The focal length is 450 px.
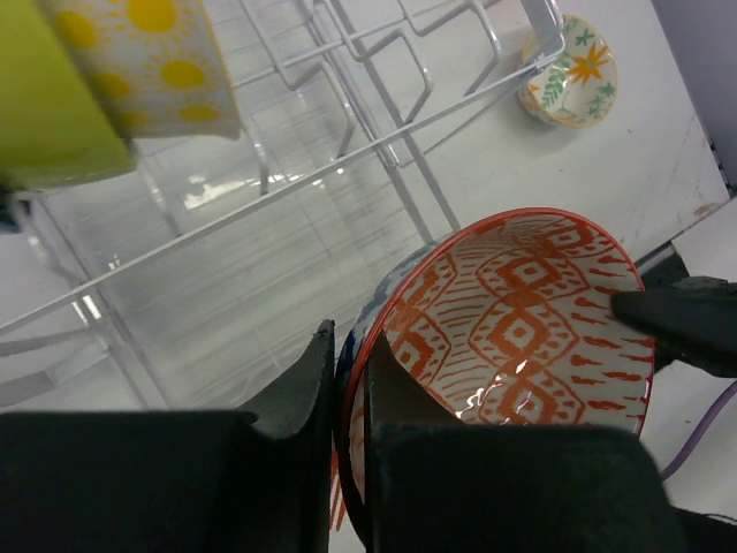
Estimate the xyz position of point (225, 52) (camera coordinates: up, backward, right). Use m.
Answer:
(0.211, -0.412, -0.140)

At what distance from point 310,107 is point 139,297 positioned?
0.23m

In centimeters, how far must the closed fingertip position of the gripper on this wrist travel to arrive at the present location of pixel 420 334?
2.7

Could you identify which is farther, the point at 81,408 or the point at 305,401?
the point at 81,408

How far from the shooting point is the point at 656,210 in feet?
1.86

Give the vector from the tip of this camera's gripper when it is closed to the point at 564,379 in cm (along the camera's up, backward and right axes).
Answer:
(-1.3, -2.0, 7.9)

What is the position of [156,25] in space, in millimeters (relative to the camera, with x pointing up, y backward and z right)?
(59, -103, -51)

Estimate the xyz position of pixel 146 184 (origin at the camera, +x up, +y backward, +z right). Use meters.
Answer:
(0.082, -0.386, -0.198)

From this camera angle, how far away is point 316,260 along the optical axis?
1.408 ft

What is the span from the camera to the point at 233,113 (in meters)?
0.13

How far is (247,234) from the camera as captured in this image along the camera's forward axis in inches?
16.14

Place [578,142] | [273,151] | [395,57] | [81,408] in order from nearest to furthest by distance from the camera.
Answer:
[81,408] → [273,151] → [395,57] → [578,142]

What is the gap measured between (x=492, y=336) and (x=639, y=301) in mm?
51

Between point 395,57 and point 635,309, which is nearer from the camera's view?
point 635,309

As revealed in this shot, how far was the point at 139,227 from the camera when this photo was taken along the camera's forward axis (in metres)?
0.38

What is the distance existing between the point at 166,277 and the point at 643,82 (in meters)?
0.61

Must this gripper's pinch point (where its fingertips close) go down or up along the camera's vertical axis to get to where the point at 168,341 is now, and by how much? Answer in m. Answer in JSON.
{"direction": "down", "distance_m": 0.028}

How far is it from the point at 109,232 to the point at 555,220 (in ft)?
1.21

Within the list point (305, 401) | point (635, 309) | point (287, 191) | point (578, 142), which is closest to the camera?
point (305, 401)

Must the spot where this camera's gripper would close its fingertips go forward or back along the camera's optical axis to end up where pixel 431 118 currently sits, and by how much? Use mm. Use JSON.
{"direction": "forward", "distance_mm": 59}

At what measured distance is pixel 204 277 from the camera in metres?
0.40

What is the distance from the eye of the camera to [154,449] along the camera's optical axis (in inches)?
1.54

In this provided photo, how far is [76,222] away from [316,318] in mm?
217

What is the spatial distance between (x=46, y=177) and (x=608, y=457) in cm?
14.7

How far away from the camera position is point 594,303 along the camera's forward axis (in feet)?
0.51

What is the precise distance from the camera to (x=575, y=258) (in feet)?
0.49
